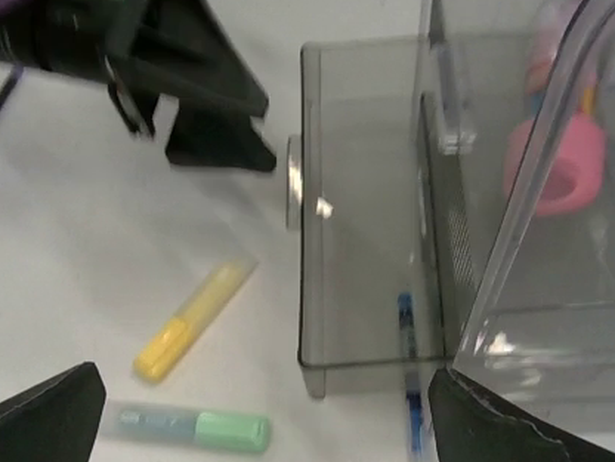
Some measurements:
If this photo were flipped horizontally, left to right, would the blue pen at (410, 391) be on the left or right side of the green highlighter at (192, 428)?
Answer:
Left.
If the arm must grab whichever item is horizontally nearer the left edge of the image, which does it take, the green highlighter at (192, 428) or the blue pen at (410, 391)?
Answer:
The green highlighter.
